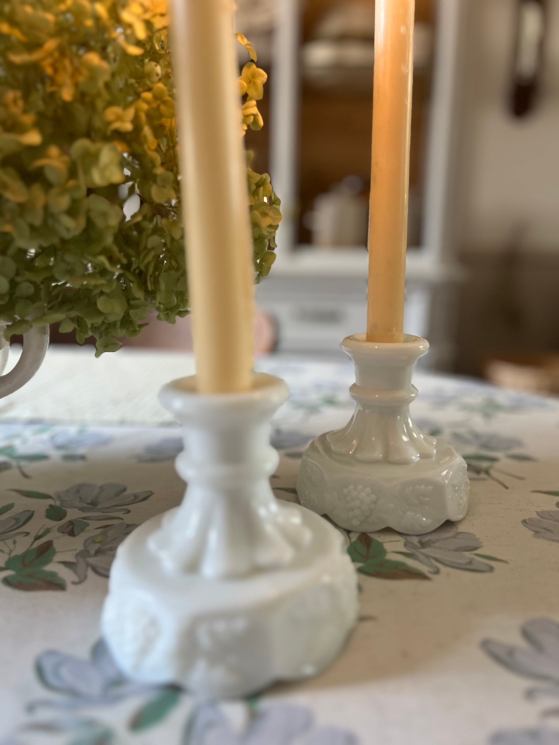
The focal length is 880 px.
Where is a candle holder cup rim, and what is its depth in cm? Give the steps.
Pixel: (218, 401)
Edge pixels: (160, 398), (288, 392)
Size in the image = √((288 - 160)² + (398 - 392)²) = 128 px
Real size ≈ 4.4 cm
Distance = focal length × real size / size in the image = 880 × 4.4 / 128 = 30.3 cm
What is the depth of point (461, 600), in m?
0.33
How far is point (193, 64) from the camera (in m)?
0.28
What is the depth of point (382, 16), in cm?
39.0
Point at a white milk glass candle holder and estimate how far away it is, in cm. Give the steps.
Pixel: (229, 561)
Edge pixels: (225, 696), (234, 394)
Size in the image = √((234 - 225)² + (696 - 394)²) = 302 px
Real size ≈ 10.3 cm
Distance = focal length × real size / size in the image = 880 × 10.3 / 302 = 30.0 cm
